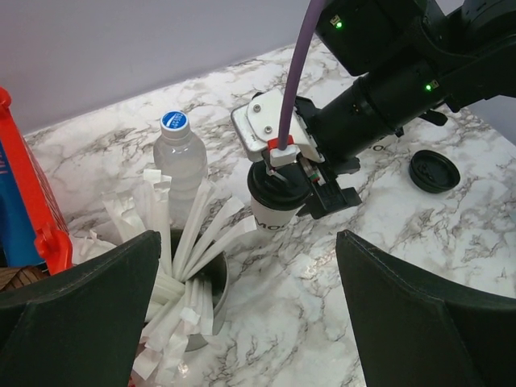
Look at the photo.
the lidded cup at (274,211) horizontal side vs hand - Right
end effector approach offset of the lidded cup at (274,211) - 18 centimeters
